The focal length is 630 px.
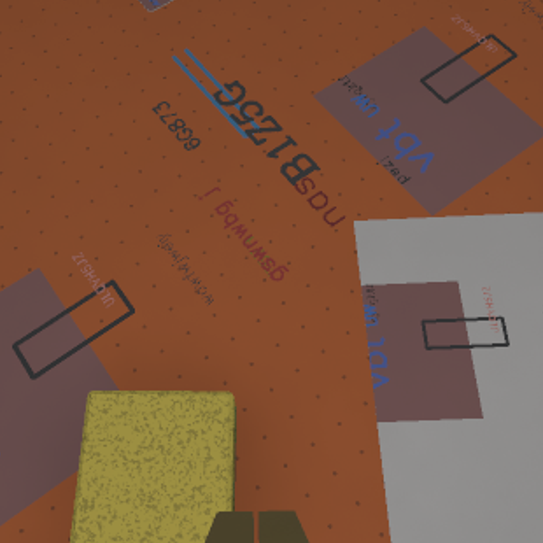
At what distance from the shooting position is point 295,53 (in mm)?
355

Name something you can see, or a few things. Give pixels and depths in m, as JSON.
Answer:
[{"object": "sponge", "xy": [142, 507], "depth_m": 0.232}]

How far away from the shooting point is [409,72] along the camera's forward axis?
0.349 meters

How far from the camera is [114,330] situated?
11.33 inches

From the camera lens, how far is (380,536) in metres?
0.253

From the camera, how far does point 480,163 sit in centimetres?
32.5

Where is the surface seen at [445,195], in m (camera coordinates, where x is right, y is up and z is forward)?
(0.087, 0.038, 0.317)

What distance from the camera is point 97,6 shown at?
370mm

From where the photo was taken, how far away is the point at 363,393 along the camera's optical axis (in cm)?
27.7

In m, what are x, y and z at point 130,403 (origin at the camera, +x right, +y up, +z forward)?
(-0.056, -0.053, 0.248)

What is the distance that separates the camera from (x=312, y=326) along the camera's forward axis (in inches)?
11.38
